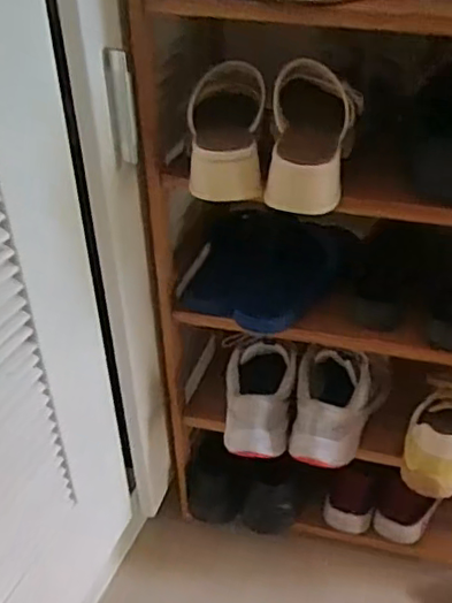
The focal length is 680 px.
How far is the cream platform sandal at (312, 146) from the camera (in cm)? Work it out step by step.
Edge pixels: (322, 63), (290, 213)
True size ≈ 15.7 cm
Size in the image = √((322 - 290)² + (213 - 63)²) = 153 px
Distance = focal length · true size / size in the image = 680 · 15.7 / 153 = 69.8 cm
